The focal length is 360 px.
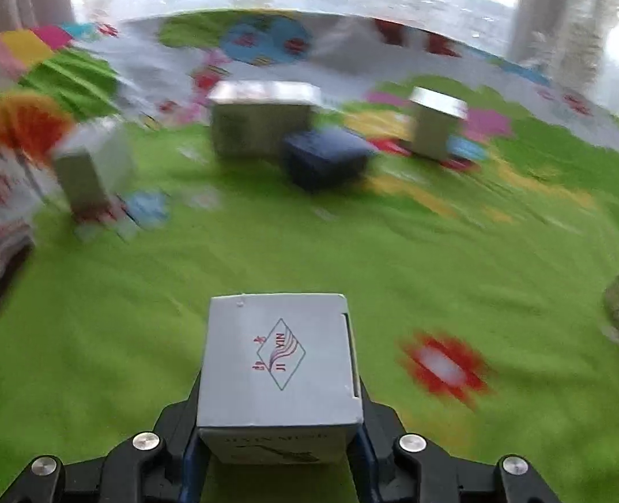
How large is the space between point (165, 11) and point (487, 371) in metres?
0.49

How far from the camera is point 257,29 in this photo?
1.157 ft

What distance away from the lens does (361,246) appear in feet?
0.60

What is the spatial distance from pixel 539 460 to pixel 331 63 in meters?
0.39

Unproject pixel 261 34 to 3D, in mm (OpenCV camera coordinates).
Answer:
(-49, -251, 353)

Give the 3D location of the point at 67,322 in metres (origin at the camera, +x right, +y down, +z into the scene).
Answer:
(-0.112, 0.032, 0.135)

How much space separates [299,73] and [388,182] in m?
0.19

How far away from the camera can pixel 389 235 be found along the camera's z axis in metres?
0.19

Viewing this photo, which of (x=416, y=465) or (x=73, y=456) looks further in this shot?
(x=73, y=456)

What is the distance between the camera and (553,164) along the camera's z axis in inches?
10.93

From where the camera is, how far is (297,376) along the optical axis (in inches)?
3.38

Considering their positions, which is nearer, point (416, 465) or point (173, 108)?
point (416, 465)

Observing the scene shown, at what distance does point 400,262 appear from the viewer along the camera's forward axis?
0.576 feet

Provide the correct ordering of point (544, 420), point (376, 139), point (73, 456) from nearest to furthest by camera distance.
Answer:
point (73, 456), point (544, 420), point (376, 139)

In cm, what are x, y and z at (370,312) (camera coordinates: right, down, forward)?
(2.7, 2.6, 15.3)

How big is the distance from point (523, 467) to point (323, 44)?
408mm

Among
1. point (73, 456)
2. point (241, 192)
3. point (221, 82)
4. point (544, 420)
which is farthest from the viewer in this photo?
point (221, 82)

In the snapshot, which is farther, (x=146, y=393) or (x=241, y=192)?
(x=241, y=192)

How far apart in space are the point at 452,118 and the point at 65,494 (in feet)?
0.91

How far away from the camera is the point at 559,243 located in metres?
0.20

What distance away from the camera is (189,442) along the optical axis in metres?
0.07

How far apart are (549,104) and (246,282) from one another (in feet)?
1.38

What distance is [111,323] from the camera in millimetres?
138
